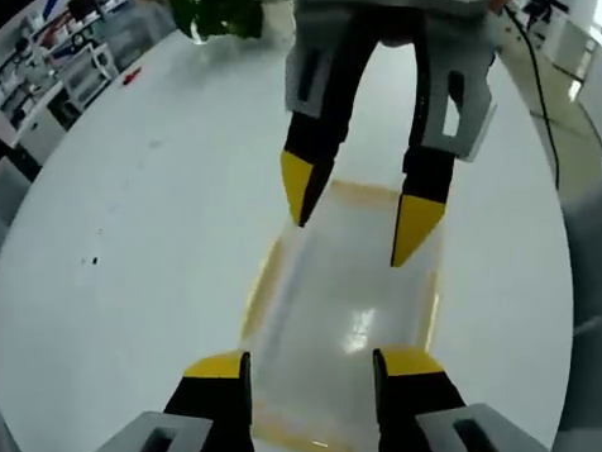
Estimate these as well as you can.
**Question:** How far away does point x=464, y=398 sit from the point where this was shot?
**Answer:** Looking through the camera, point x=464, y=398 is about 15.9 cm away.

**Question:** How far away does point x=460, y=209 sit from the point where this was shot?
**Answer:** Looking through the camera, point x=460, y=209 is about 24.5 cm away.

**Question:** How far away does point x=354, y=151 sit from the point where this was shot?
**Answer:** Looking through the camera, point x=354, y=151 is about 30.4 cm away.

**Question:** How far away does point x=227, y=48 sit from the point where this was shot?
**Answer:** Looking through the camera, point x=227, y=48 is about 55.6 cm away.

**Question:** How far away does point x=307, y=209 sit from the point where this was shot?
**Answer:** Looking through the camera, point x=307, y=209 is about 15.8 cm away.

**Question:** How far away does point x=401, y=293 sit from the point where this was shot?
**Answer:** Looking through the camera, point x=401, y=293 is about 21.7 cm away.

